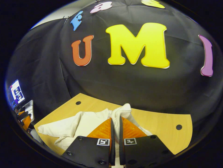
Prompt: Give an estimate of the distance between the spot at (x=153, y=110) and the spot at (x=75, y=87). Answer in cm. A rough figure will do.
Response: 86 centimeters.

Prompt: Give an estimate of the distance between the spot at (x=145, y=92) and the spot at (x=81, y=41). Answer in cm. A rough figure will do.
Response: 68 centimeters.

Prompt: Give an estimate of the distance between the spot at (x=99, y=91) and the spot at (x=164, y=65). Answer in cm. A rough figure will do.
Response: 55 centimeters.

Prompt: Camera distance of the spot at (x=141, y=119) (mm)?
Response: 413 millimeters.

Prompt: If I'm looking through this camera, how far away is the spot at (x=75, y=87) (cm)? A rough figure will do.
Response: 85 centimeters.

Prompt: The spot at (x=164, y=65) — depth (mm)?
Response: 312 millimeters.

